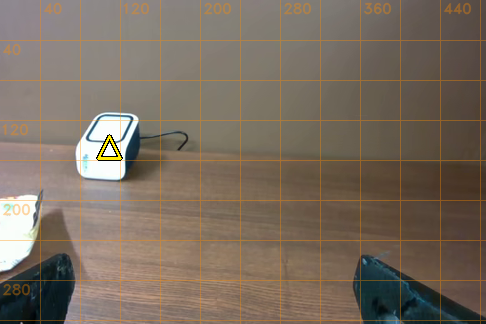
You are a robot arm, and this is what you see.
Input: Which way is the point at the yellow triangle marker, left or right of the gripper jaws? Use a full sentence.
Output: In this image, the point at the yellow triangle marker sits on the gripper's left.
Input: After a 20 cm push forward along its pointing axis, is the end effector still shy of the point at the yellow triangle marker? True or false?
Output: True.
